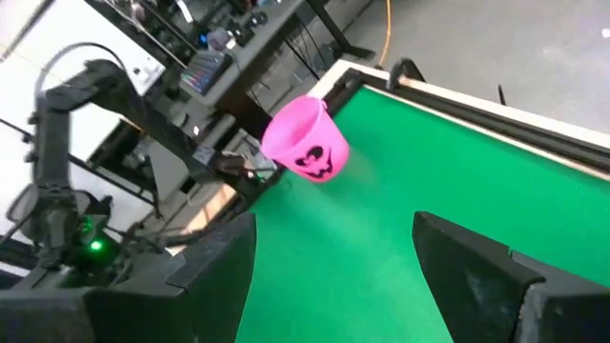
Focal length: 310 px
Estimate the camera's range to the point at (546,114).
1297 millimeters
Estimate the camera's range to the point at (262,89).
3340 millimeters
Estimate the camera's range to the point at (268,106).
2984 millimeters
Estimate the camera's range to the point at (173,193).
989 millimeters
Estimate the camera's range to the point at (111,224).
3287 millimeters
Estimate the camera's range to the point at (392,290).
412 millimeters
